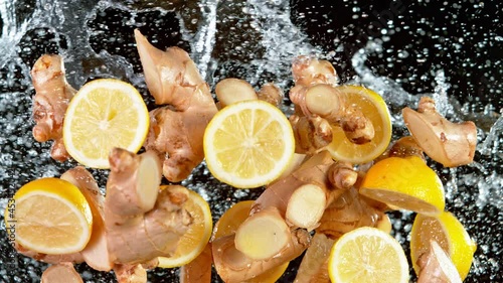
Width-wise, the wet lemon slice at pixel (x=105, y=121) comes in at 0.060 meters.
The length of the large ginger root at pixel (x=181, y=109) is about 0.103 meters.
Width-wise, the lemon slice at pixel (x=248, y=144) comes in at 0.059 meters.
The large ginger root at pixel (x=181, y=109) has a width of 0.042 meters.
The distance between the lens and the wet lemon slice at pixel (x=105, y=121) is 0.737 meters.
